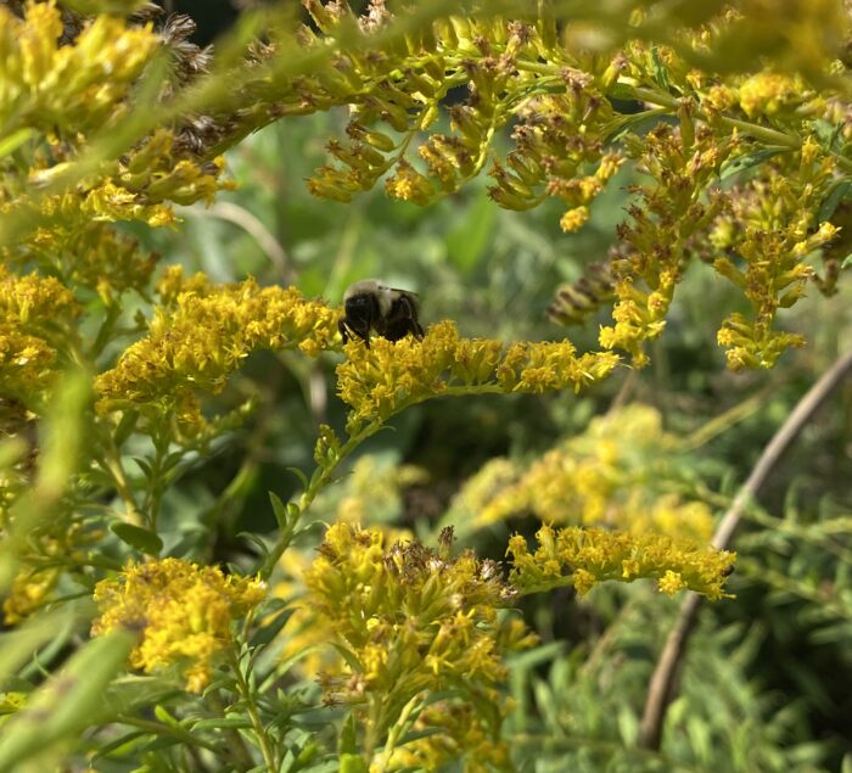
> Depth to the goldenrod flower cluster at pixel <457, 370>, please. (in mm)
302 millimeters.
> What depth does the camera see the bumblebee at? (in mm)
324 millimeters.
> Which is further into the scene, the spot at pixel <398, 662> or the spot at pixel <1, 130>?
The spot at pixel <398, 662>.
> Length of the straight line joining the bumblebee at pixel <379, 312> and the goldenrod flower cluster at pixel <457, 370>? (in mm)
29 millimeters.
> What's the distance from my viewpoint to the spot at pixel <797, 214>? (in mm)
294 millimeters.
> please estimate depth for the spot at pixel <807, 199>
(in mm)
292 millimeters.
